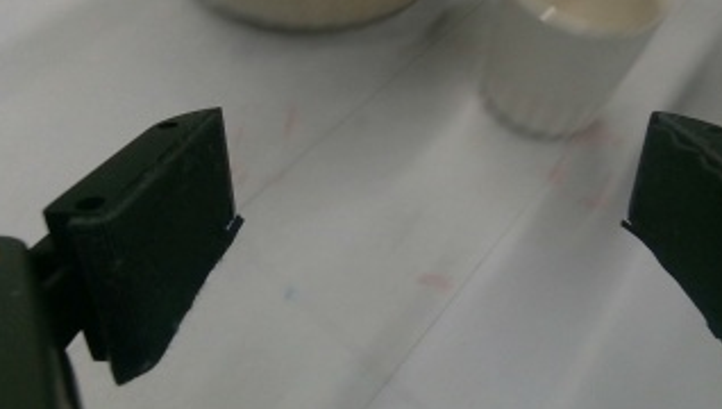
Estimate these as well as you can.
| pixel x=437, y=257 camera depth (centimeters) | 20.2 |
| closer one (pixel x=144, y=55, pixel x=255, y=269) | pixel x=255, y=269 |
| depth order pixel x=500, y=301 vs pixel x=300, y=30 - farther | pixel x=300, y=30 |
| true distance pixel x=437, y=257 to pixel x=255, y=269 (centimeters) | 7.3 |
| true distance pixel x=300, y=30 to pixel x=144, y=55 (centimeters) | 8.1 |
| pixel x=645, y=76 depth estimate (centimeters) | 24.7 |
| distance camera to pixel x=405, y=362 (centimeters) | 18.2 |
